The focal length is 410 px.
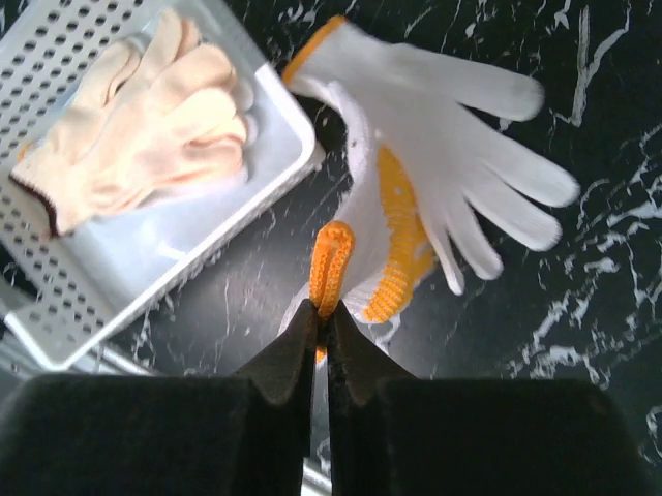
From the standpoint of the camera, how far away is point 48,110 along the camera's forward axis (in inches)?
14.18

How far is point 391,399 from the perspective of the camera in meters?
0.03

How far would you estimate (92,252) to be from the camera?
39.8 centimetres

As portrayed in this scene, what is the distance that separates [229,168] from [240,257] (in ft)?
0.28

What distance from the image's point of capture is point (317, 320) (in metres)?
0.12

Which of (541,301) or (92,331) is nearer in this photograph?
(541,301)

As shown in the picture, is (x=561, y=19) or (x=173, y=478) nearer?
(x=173, y=478)

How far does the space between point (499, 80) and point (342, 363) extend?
28.8 centimetres

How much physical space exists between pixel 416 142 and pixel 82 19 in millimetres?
272

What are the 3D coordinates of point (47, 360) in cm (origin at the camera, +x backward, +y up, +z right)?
(-32.8, -8.8, -23.3)

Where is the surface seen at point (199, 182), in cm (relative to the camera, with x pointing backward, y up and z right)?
(-32.7, 5.7, -10.7)

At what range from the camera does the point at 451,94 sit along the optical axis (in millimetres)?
308

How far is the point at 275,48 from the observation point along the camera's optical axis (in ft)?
1.08

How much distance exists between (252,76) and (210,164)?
8.0cm

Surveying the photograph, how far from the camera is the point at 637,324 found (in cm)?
30.9

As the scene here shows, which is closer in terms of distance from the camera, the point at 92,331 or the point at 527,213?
the point at 527,213

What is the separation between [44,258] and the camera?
1.242 ft

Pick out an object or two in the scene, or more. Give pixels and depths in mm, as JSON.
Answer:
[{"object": "basket", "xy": [62, 62], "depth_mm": 327}]
